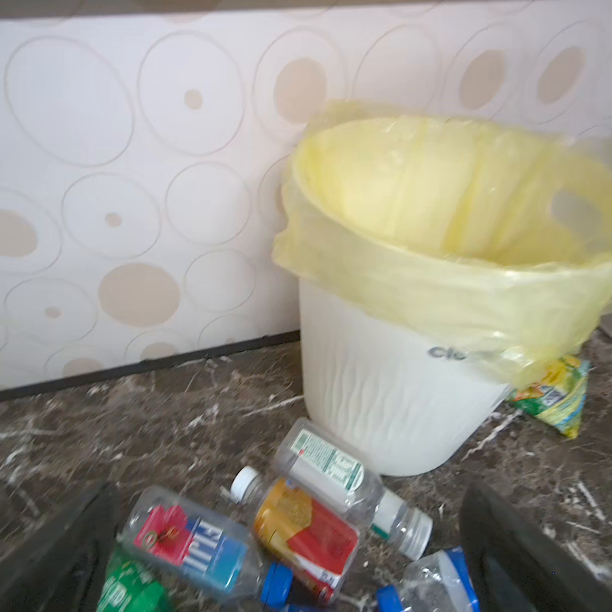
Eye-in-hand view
**Question:** Which side of the frame must the green label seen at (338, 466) be shifted toward so it is in line with the gripper?
**Answer:** left

**Question:** Holding the green bottle in place, would the gripper need a rightward shift to come in line with it? Write 1 for yes and 0 for no.
**Answer:** 0

**Question:** What horizontal direction, left or right, takes the green bottle to the blue cap seen at (277, 585) in this picture?
**Answer:** right

**Question:** would the gripper's fingertips end up beyond the blue cap seen at (277, 585) after going 7 inches forward? Write 1 for yes and 0 for no.
**Answer:** 1

**Question:** For the green label to reach the blue cap seen at (277, 585), which vertical direction in the image does it need to move?
**Answer:** down

**Question:** In the frame, which way do you look from the green label to find the green bottle: down or up?
**Answer:** down

